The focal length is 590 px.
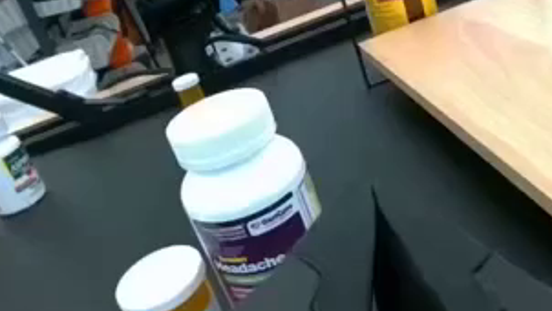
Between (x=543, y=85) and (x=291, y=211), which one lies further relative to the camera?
(x=543, y=85)

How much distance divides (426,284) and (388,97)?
1.637ft

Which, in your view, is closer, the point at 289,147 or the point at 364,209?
the point at 364,209

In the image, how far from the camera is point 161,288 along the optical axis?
296 mm

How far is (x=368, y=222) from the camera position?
0.09m

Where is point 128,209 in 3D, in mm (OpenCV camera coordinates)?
(-128, 46, 533)

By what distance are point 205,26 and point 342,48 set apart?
0.17 m

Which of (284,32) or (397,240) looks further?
(284,32)

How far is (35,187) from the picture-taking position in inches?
24.04

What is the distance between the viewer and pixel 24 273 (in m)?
0.49

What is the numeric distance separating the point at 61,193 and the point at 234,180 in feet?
1.28

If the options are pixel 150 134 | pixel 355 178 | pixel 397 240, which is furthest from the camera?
pixel 150 134

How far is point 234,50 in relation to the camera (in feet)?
2.47

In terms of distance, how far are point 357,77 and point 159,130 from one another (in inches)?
9.04

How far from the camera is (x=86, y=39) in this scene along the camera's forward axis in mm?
2841

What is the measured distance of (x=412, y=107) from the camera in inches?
20.50

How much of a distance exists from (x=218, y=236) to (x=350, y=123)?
0.916ft

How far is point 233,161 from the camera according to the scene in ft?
0.90

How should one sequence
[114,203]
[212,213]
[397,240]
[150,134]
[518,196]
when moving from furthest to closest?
[150,134] > [114,203] > [518,196] > [212,213] > [397,240]

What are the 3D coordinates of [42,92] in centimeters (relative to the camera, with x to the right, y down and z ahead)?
(-27.4, -7.6, 71.0)

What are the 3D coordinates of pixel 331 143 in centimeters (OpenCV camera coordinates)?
(4.9, -1.1, 51.2)

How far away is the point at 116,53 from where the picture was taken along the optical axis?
2.96 metres

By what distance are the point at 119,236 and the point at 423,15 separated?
0.35m
